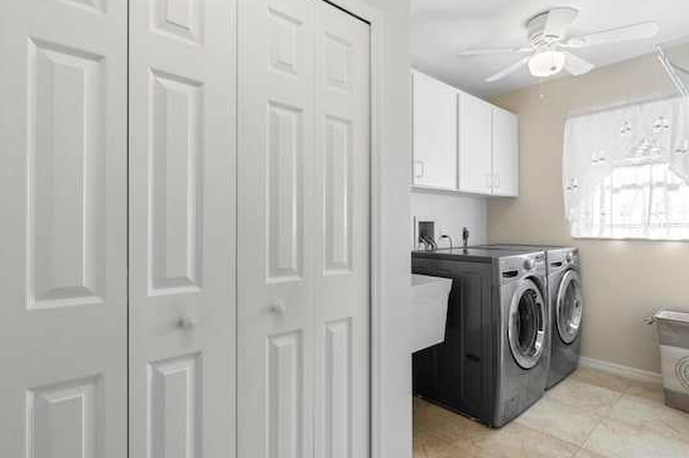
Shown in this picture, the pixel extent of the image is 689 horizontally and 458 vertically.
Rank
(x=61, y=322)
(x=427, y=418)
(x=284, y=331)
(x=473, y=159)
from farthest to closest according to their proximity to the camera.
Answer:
(x=473, y=159) → (x=427, y=418) → (x=284, y=331) → (x=61, y=322)

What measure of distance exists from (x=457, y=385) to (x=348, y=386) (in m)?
1.19

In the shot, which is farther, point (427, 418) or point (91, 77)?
point (427, 418)

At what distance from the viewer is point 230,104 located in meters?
1.24

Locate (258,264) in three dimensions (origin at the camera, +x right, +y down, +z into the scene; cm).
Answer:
(-29, 12, 132)

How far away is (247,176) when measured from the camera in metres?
1.28

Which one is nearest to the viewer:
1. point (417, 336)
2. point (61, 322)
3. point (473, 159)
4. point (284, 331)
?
point (61, 322)

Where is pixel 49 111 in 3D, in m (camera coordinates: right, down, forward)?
(-0.71, -0.28, 0.95)

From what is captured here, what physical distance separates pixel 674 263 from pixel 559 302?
865mm

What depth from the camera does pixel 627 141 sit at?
295 centimetres

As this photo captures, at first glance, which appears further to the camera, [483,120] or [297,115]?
[483,120]

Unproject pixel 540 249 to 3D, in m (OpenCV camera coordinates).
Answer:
(1.48, 0.15, 2.97)

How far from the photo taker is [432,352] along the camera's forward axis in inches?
104

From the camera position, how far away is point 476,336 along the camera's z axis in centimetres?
237

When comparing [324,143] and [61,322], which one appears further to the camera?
[324,143]

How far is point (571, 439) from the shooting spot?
2189 mm

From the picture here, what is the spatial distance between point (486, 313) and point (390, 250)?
0.93 m

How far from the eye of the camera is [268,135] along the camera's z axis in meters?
1.34

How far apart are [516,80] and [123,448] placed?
3.56 metres

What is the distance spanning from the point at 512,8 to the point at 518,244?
205 centimetres

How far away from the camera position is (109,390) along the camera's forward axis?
1042mm

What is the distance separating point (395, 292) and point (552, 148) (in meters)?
2.42

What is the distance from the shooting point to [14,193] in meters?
0.91
